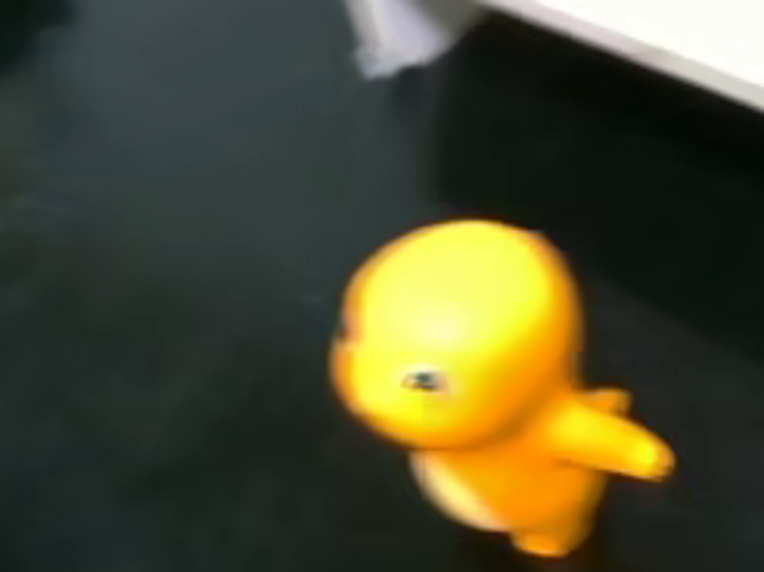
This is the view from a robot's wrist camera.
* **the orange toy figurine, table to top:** 5.2 inches
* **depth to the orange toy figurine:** 10.6 inches
